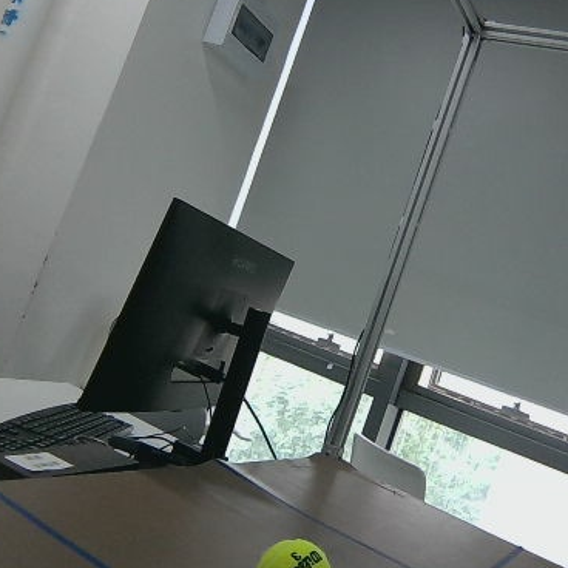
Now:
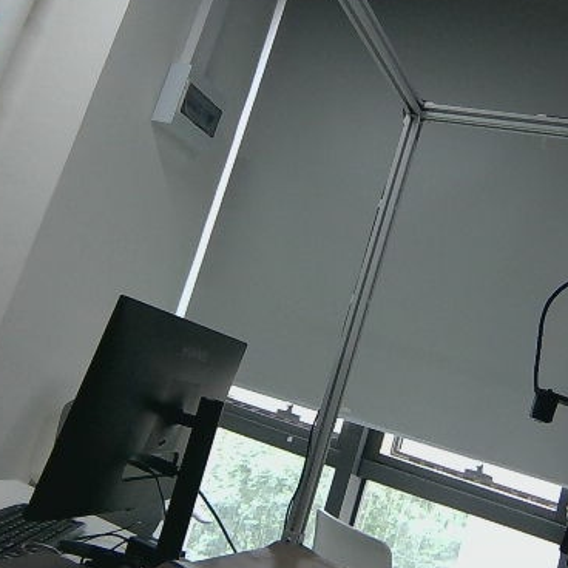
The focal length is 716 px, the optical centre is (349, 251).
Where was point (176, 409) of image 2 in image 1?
[224, 318]
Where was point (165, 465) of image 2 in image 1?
[212, 372]
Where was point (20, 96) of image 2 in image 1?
[74, 12]
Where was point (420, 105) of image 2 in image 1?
[481, 24]
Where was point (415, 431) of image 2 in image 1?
[456, 364]
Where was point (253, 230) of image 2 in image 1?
[301, 159]
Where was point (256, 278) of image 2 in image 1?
[302, 207]
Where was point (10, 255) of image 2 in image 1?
[62, 170]
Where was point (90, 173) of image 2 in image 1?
[141, 92]
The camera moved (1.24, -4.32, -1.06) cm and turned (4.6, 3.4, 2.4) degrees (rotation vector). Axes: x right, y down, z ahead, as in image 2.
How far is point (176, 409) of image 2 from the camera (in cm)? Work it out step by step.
Match in image 1: (224, 318)
Lens distortion: small
With the camera's turn undone = (224, 318) rotated by (-4.6, -3.4, -2.4) degrees = (182, 384)
Shift in y = 384 - 409 = -25 px
Pixels from centre = 384 - 251 = 133 px
Depth = (focal length · move down - pixels from centre · move ahead) / shift = (716 · (-4.32) - 133 · (-1.06)) / (-25) = (-3093.12 - (-140.98)) / (-25) = -2952.14 / (-25) = 118.1 cm
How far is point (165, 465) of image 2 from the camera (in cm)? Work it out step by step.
Match in image 1: (212, 372)
Lens distortion: small
With the camera's turn undone = (212, 372) rotated by (-4.6, -3.4, -2.4) degrees = (171, 441)
Shift in y = 441 - 465 = -24 px
Pixels from centre = 441 - 251 = 190 px
Depth = (focal length · move down - pixels from centre · move ahead) / shift = (716 · (-4.32) - 190 · (-1.06)) / (-24) = (-3093.12 - (-201.4)) / (-24) = -2891.72 / (-24) = 120.5 cm
